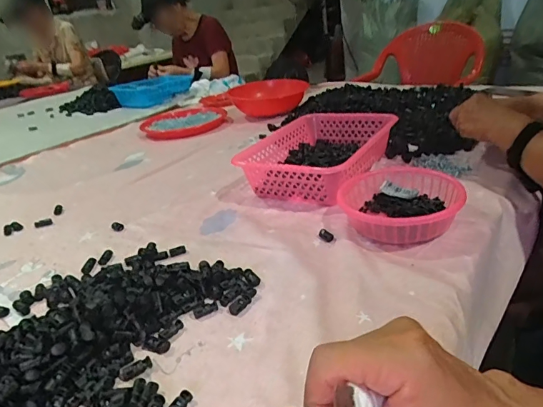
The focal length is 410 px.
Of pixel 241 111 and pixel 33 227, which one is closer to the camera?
pixel 33 227

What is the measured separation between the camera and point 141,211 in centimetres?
72.6

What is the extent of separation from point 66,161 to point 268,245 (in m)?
0.700

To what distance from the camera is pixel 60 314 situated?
1.478 feet

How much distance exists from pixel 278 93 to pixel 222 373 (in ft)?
3.232

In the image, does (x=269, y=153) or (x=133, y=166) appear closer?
(x=269, y=153)

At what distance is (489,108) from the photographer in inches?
25.54

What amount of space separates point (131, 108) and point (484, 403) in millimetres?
1470

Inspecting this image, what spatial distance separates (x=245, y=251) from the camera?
0.572m

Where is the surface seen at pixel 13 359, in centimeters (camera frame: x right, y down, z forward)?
(-24.1, 14.7, 40.5)

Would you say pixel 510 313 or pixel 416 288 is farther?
pixel 510 313

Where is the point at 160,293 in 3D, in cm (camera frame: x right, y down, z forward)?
(-12.5, 10.2, 47.8)

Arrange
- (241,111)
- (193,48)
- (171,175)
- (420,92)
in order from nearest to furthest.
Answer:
(171,175) < (420,92) < (241,111) < (193,48)

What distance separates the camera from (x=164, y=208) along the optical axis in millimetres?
735

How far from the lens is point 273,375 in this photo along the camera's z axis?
0.378 metres

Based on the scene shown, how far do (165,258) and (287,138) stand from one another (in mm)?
354

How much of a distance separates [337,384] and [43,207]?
74.8 cm

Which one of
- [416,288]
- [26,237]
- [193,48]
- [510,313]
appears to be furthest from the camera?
[193,48]

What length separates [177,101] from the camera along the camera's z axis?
1.514m

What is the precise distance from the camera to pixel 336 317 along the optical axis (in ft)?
1.407

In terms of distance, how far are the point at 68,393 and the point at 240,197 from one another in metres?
0.418

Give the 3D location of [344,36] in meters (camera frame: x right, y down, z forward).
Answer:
(0.449, -1.017, 2.496)

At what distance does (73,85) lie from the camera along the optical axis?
7.058 feet
